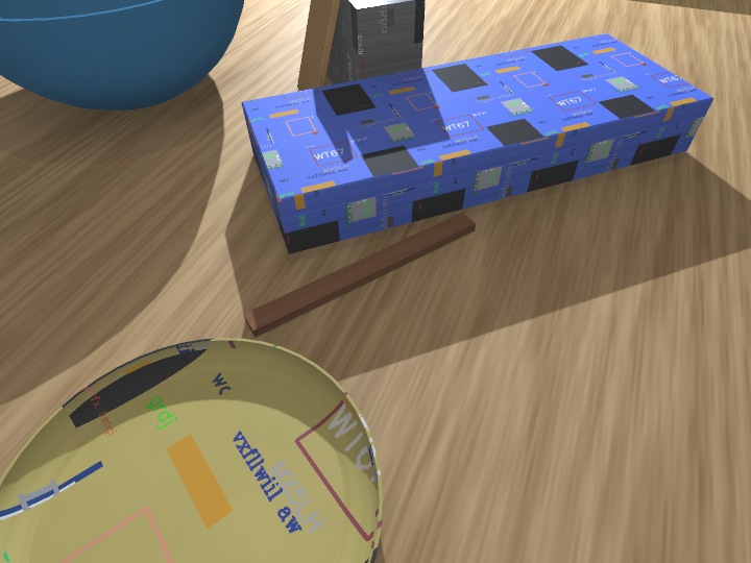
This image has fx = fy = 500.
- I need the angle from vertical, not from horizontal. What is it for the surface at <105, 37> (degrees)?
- 8°
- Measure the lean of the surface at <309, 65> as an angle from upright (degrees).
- 17°
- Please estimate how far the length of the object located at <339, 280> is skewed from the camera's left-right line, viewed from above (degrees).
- 33°
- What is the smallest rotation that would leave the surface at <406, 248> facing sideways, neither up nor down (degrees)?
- 90°
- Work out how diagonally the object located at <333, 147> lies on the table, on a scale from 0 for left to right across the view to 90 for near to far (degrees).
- 20°
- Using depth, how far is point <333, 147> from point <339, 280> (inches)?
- 3 in
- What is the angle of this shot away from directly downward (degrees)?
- 42°
